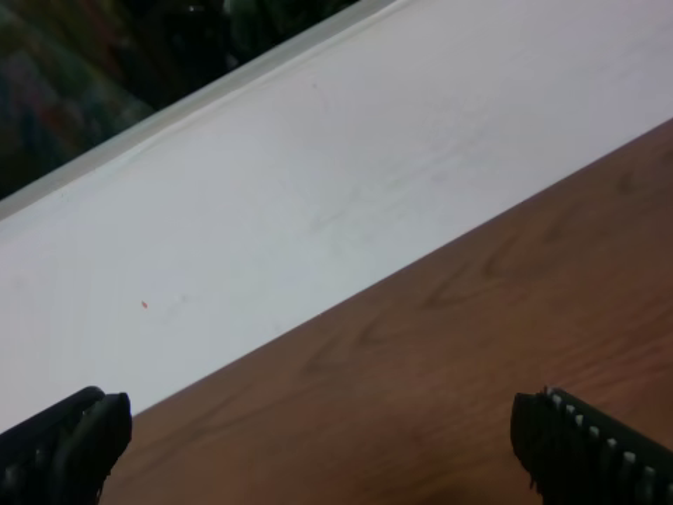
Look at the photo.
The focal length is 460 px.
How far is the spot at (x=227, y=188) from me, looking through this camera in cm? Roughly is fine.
61 centimeters

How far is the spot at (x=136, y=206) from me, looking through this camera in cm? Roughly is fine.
59 centimeters

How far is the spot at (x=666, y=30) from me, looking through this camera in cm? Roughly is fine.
68 centimeters

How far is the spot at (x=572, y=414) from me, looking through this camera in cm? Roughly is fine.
8 centimeters

